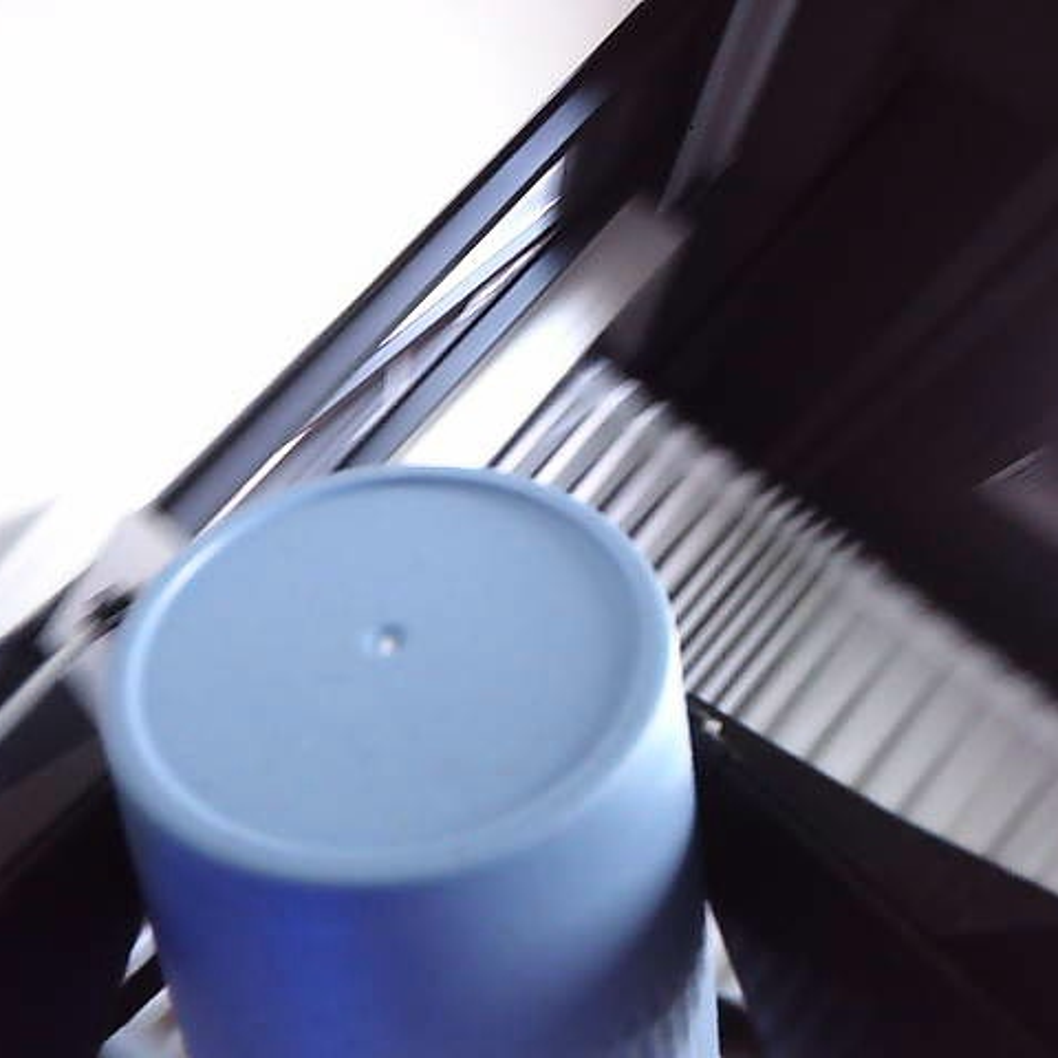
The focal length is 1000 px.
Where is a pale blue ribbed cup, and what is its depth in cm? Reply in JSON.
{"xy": [395, 721], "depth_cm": 9.1}
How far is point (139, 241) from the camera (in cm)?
111.8
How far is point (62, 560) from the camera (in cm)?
149.1
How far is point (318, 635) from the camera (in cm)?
9.9
